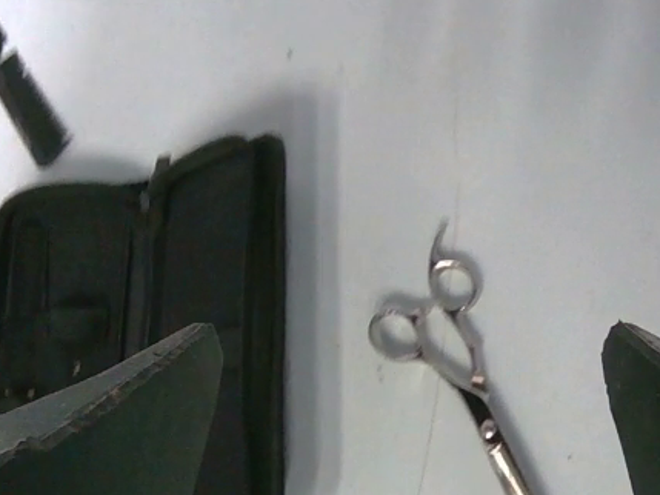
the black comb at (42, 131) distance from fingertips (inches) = 15.1
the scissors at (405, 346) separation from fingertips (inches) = 6.7
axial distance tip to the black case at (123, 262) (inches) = 6.1
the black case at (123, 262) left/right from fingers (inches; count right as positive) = -6.4
